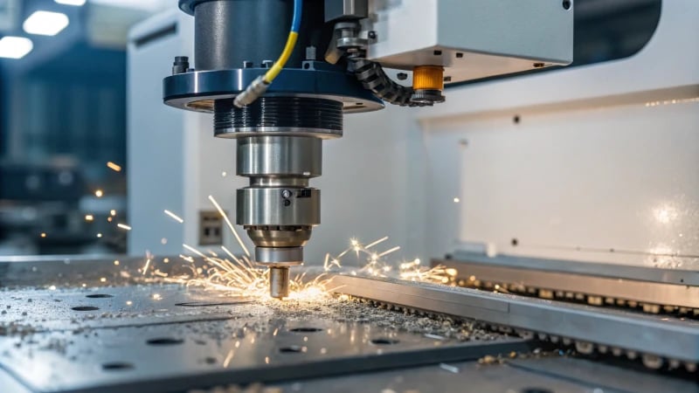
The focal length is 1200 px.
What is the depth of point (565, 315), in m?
0.830
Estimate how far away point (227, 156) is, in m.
1.297
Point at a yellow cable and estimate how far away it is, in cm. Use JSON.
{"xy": [282, 58], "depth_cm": 87.6}
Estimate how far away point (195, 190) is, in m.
1.278
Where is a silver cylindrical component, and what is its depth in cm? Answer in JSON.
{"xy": [280, 156], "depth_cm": 93.7}
